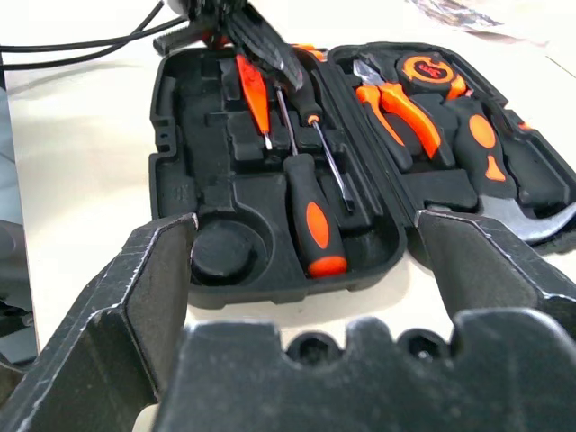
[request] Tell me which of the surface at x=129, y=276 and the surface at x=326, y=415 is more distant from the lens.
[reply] the surface at x=129, y=276
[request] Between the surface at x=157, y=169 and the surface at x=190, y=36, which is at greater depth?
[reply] the surface at x=190, y=36
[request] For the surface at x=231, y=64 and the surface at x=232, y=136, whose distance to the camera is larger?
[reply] the surface at x=231, y=64
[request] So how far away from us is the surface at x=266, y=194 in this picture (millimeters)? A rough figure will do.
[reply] roughly 220 millimeters
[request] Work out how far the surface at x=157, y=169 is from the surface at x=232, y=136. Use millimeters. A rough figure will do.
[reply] roughly 59 millimeters
